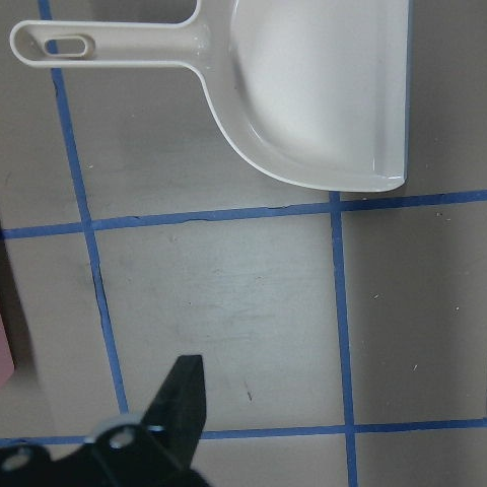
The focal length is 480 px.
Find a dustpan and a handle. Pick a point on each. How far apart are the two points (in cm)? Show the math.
Dustpan: at (305, 78), depth ≈ 40.6 cm
Handle: at (42, 43), depth ≈ 33.7 cm
Offset across the image ≈ 18.7 cm
Depth offset = 40.6 - 33.7 = 6.9 cm
Distance = sqrt(offset across the image^2 + depth offset^2) = sqrt(18.7^2 + 6.9^2) = 19.9 cm
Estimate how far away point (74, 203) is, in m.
0.45
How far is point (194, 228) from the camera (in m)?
0.45
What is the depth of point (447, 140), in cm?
42.0
